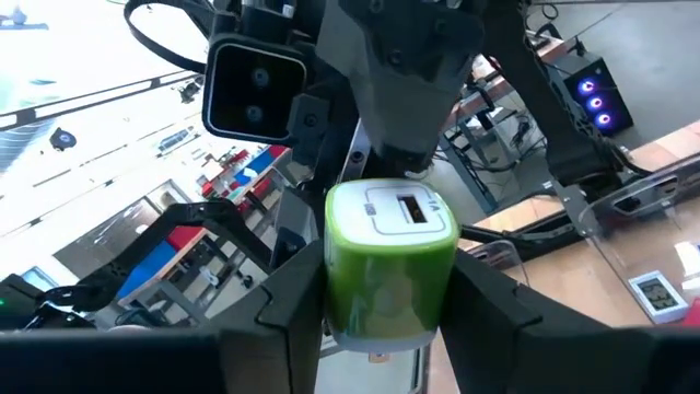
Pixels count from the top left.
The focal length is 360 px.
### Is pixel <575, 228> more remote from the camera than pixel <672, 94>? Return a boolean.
False

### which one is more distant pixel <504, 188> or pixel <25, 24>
My answer is pixel <25, 24>.

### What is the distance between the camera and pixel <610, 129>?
That's 219 centimetres.

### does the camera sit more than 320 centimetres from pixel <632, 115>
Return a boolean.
False

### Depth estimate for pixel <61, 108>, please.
Somewhere near 352 centimetres.

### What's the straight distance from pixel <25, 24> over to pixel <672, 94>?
approx 490 centimetres

